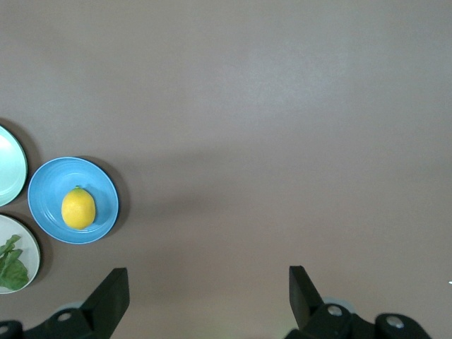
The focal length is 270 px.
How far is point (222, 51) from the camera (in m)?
0.550
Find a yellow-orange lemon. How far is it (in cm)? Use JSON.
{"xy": [78, 207], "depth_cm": 55.9}
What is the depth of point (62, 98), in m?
0.573
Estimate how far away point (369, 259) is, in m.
0.632
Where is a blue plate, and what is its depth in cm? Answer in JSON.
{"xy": [50, 182], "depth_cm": 59.9}
